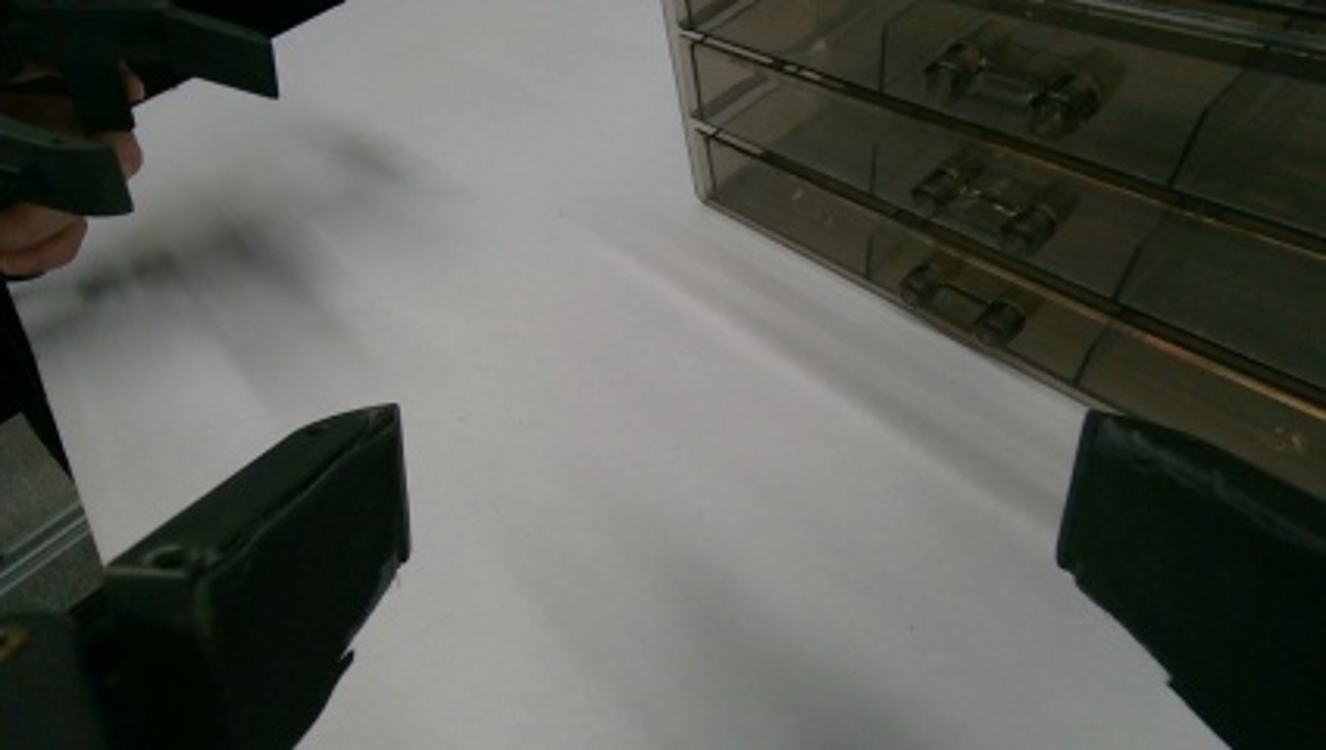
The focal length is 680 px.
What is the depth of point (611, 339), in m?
0.243
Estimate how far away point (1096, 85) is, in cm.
13.7
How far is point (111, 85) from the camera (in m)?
0.264
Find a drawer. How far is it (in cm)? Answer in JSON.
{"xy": [1089, 95], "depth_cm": 13.7}
